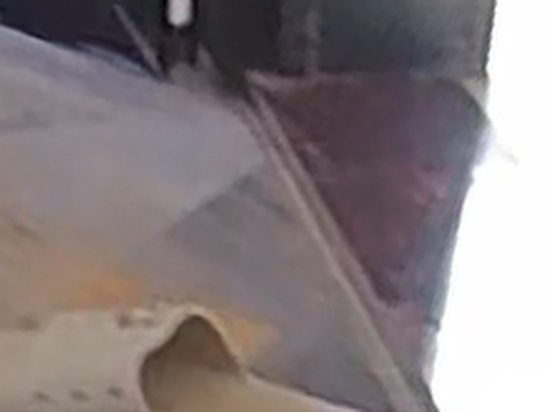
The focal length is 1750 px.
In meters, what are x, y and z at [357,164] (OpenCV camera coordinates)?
(0.053, -0.027, 1.131)

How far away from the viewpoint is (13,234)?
105.1 centimetres

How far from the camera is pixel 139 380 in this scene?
0.829 m

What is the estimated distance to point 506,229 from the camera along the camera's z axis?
1.237 meters

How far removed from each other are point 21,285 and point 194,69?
272mm

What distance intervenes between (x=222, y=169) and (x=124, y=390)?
37.7cm

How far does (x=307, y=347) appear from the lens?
0.952m

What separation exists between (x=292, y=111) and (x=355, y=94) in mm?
46

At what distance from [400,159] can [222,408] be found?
0.308m

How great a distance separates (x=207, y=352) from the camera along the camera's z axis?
0.913 meters

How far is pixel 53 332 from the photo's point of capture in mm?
917

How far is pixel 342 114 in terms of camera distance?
119.1cm

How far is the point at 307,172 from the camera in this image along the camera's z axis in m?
1.134

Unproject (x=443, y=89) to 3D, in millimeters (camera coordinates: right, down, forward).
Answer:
(114, -79, 1191)

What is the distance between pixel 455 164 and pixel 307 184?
0.094 meters

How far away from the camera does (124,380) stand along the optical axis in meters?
0.833

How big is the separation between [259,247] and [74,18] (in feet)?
0.844

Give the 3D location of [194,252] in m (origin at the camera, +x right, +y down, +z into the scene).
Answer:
(-0.048, 0.028, 1.047)

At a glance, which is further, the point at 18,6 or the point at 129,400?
the point at 18,6
